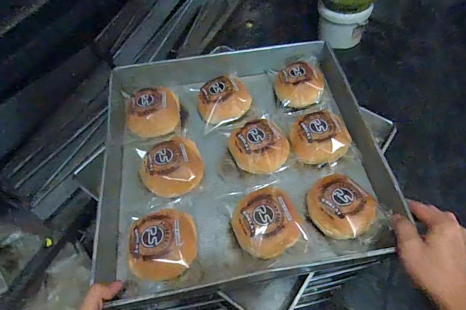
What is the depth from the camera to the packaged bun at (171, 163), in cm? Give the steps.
Opposite edges: (140, 167), (204, 167)
Real span across the view ≈ 10.0 cm
Span in the image = 204 - 140 = 64 px
Focal length ≈ 330 px
Depth = focal length · real span / span in the image = 330 · 10.0 / 64 = 51.6 cm
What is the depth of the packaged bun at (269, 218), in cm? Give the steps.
Opposite edges: (250, 193), (282, 254)
Real span across the view ≈ 10.0 cm
Span in the image = √((282 - 250)² + (254 - 193)²) = 69 px
Depth = focal length · real span / span in the image = 330 · 10.0 / 69 = 47.8 cm
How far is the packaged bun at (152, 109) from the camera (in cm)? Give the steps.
Opposite edges: (125, 111), (180, 111)
Real span across the view ≈ 9.7 cm
Span in the image = 180 - 125 = 55 px
Depth = focal length · real span / span in the image = 330 · 9.7 / 55 = 58.2 cm
